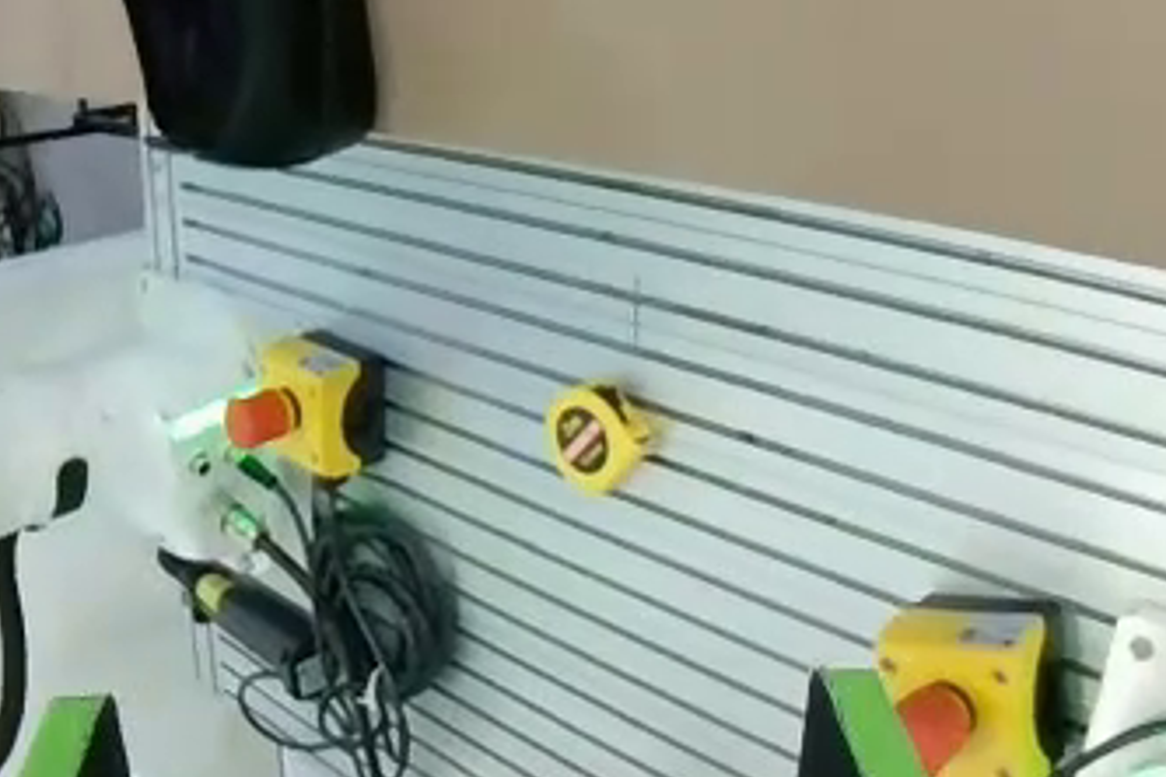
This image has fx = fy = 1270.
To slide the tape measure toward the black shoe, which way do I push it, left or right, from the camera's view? left
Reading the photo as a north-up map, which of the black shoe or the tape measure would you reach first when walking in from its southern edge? the tape measure
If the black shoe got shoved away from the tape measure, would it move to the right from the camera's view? no
